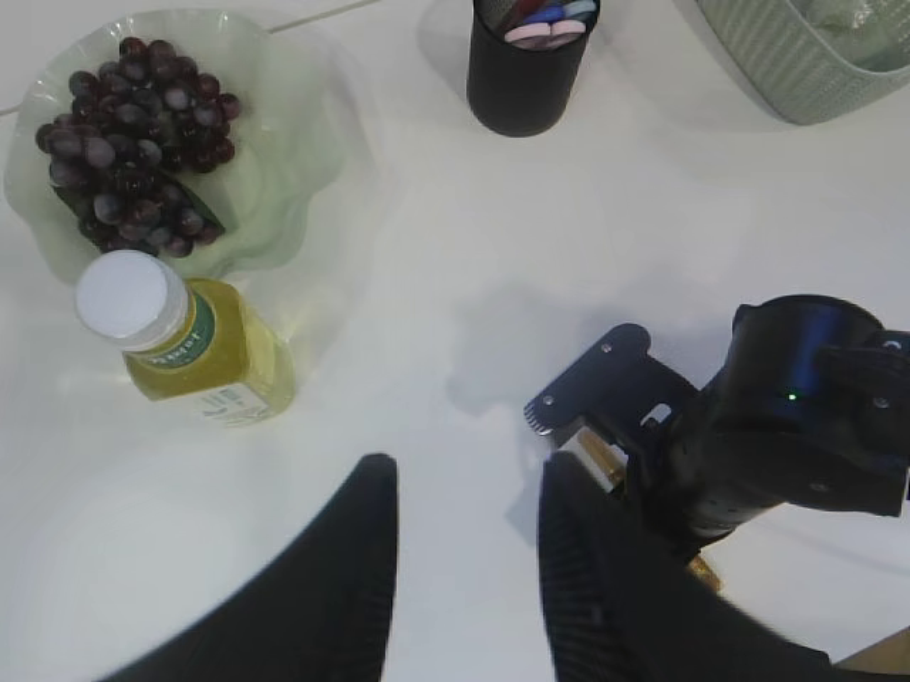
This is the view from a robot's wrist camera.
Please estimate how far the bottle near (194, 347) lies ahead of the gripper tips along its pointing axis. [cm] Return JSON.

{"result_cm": 20.0}

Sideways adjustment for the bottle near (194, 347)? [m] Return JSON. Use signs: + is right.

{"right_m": -0.126}

